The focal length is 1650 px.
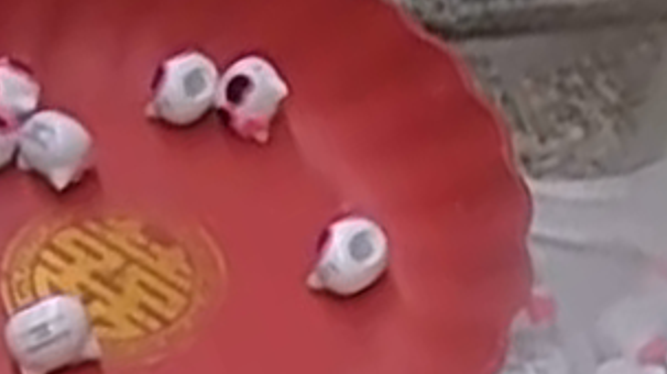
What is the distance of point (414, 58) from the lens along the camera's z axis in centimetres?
56.6

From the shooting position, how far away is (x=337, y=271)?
1.738ft

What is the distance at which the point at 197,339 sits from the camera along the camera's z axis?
20.74 inches

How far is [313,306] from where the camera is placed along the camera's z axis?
1.770ft

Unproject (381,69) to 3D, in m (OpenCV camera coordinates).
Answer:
(0.017, -0.041, 0.574)

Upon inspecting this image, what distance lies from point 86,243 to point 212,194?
59 mm

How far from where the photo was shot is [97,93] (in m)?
0.584

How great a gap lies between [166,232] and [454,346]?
118 mm

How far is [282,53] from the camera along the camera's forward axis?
58.6 centimetres

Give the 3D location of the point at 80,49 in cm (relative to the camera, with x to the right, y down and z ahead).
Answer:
(-9.0, -4.9, 58.4)

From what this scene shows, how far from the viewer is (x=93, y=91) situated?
1.916 ft

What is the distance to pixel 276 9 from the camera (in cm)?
58.7

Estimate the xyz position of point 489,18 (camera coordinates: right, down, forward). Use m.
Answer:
(0.061, -0.066, 0.648)

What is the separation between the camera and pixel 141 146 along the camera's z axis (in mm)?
585

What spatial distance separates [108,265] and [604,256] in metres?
0.165

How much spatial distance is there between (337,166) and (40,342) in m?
0.137

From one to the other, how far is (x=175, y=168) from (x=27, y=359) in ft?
0.376
